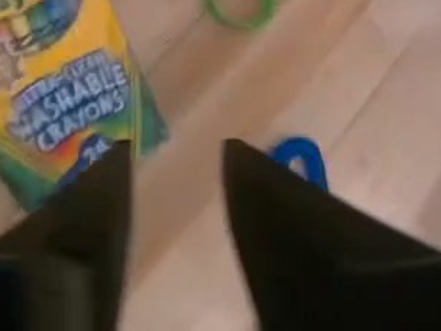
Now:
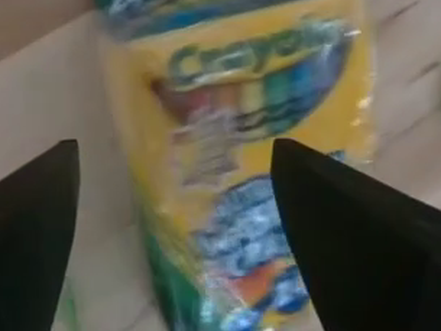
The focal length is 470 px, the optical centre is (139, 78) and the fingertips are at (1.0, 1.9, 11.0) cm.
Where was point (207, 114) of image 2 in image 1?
out of view
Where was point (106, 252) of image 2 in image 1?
out of view
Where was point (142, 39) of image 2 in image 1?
out of view
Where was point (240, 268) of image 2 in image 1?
[49, 144]
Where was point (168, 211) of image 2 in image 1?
out of view
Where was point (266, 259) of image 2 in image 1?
[69, 134]
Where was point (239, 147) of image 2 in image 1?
[20, 61]
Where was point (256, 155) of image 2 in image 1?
[35, 64]
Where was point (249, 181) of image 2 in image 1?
[35, 82]
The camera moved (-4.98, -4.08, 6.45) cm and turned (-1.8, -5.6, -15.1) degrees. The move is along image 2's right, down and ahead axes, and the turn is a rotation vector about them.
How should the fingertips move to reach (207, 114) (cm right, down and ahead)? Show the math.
Same point in image 1: out of view, so can't triangulate
Estimated depth ≈ 11.4 cm
Right of the camera = (x − centre x) × depth / focal length = (207 − 139) × 11.4 / 470 = 1.6 cm
Down from the camera = (y − centre y) × depth / focal length = (114 − 78) × 11.4 / 470 = 0.9 cm
From the fingertips = (right, down, depth) − fingertips = (1.6, 0.9, 11.4) − (1.0, 1.9, 11.0) = (0.6, -1.0, 0.4) cm
Would closing now pinch that exact spot? maybe
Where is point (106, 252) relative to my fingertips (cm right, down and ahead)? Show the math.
Same point in image 1: out of view, so can't triangulate
Estimated depth ≈ 15.0 cm
Right of the camera = (x − centre x) × depth / focal length = (106 − 139) × 15.0 / 470 = -1.1 cm
Down from the camera = (y − centre y) × depth / focal length = (252 − 78) × 15.0 / 470 = 5.6 cm
From the fingertips = (right, down, depth) − fingertips = (-1.1, 5.6, 15.0) − (1.0, 1.9, 11.0) = (-2.1, 3.7, 4.0) cm
Would closing now pinch that exact spot? no
